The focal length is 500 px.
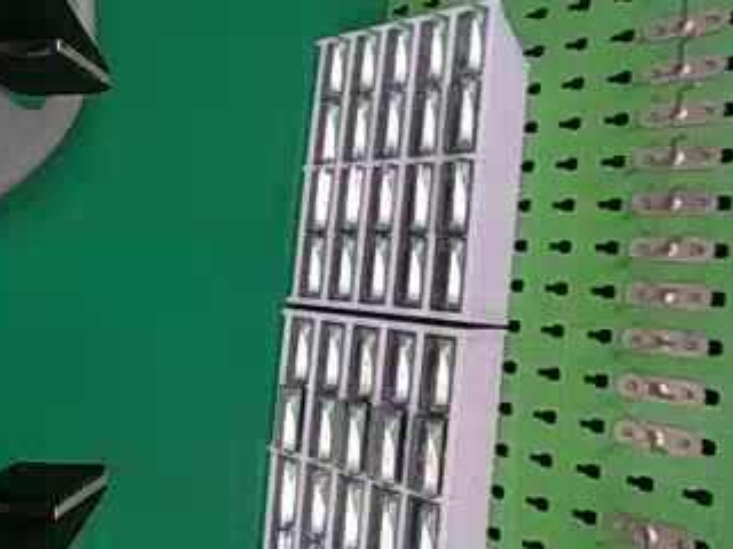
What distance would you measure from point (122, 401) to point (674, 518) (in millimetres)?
545

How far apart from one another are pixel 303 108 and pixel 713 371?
528 mm

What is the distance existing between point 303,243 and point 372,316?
4.89 inches

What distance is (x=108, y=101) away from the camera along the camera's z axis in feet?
1.278

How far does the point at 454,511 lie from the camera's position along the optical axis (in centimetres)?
48.2

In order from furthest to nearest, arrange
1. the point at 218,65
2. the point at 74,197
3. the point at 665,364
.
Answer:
1. the point at 665,364
2. the point at 218,65
3. the point at 74,197

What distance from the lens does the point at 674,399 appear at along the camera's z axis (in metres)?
0.513

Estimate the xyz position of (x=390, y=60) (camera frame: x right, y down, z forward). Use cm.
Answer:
(2.6, -24.2, 56.1)

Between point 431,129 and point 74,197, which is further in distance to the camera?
point 431,129

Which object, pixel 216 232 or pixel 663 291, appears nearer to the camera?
pixel 216 232

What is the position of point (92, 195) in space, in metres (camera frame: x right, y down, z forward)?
(-0.216, -0.062, 0.381)

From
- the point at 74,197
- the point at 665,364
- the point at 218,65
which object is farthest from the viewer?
the point at 665,364

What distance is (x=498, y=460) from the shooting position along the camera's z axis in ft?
1.947

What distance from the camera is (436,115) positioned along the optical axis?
518mm

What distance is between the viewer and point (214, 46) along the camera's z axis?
47.8cm

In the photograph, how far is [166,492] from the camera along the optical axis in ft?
1.485

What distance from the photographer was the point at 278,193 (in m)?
0.570

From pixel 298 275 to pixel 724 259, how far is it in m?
0.451

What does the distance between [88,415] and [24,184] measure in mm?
183

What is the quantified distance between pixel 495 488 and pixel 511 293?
0.776 ft

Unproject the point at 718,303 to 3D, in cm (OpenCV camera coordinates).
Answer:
(35.9, 2.9, 51.3)

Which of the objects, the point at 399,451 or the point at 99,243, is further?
the point at 399,451

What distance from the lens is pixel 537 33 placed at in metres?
0.632
